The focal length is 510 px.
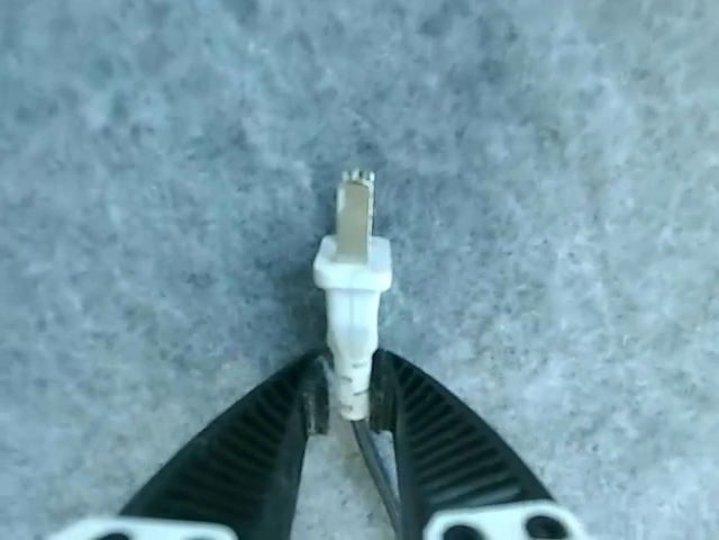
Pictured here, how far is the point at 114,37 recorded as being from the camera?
0.324 ft

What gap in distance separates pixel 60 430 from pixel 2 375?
0.68 inches

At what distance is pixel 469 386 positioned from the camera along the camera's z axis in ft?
0.418

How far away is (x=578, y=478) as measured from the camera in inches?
5.42

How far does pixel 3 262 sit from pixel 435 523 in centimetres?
9.9

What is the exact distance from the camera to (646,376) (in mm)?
134

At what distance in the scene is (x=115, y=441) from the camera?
118 millimetres

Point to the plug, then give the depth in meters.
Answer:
[352,294], 0.105 meters

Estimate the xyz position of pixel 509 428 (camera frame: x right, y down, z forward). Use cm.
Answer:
(3.5, 4.1, 13.2)

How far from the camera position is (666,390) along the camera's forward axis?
13.6 cm

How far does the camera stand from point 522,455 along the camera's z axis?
0.134 metres

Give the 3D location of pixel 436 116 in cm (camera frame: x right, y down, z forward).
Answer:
(1.4, -3.4, 11.2)

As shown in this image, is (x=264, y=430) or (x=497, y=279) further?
(x=497, y=279)

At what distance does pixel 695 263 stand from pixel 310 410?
0.336 ft

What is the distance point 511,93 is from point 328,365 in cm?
7.4

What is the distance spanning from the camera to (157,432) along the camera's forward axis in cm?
11.9

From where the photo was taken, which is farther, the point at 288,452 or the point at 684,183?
the point at 684,183
